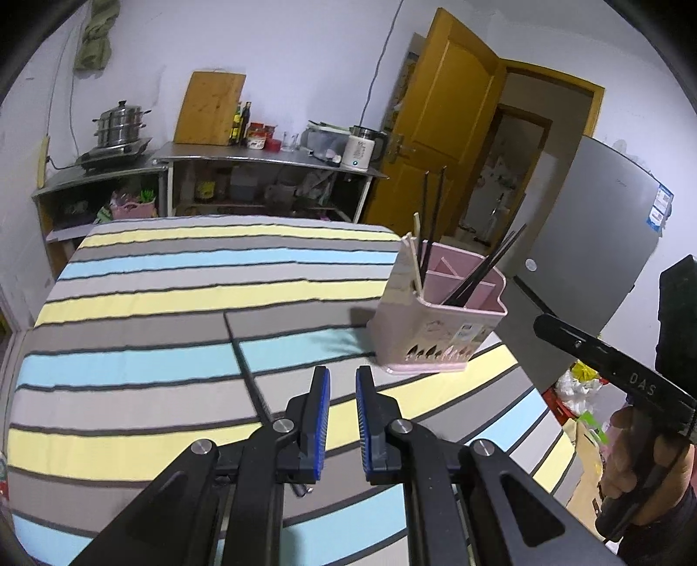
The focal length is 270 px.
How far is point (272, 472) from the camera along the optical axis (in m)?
0.06

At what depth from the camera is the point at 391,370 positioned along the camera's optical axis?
0.32 metres

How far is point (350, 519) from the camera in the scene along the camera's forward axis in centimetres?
17.7

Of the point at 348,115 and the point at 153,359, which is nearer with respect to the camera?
the point at 153,359

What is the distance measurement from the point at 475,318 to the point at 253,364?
260 mm

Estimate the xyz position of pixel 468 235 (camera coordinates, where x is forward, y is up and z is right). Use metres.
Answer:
(3.428, 0.979, 1.760)

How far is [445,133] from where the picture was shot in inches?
55.24

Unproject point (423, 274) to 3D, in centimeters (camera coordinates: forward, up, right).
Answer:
(26.7, 3.0, 8.1)

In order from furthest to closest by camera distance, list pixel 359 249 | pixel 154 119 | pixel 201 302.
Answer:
pixel 154 119, pixel 359 249, pixel 201 302

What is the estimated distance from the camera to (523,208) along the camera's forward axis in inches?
92.02

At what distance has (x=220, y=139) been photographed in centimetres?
113.4

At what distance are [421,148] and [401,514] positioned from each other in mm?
1749

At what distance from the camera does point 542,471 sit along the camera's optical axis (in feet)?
0.78

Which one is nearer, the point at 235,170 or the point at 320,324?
the point at 320,324

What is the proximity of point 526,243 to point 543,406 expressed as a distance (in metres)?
2.75

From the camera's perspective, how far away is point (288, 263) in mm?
447

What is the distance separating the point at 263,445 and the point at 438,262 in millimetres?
331
